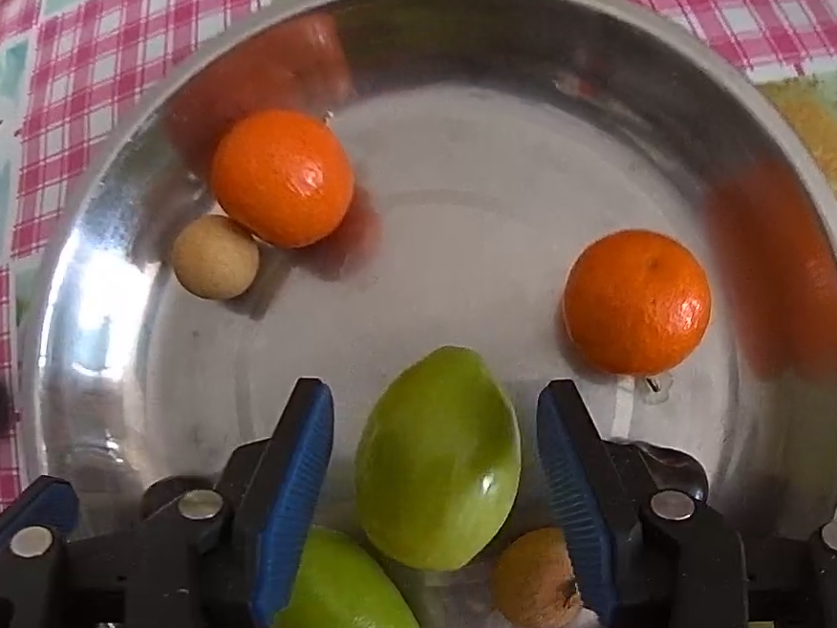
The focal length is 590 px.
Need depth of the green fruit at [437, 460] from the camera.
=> Approximately 11.7 centimeters
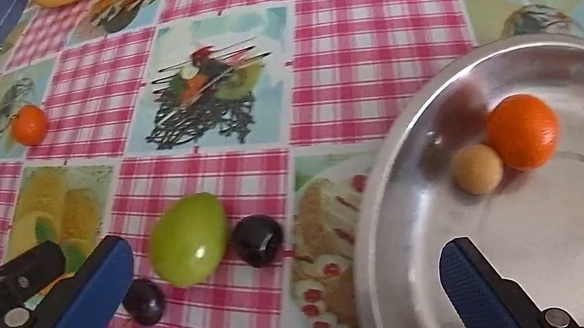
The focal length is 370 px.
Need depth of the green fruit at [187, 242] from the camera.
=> Approximately 17.1 centimeters
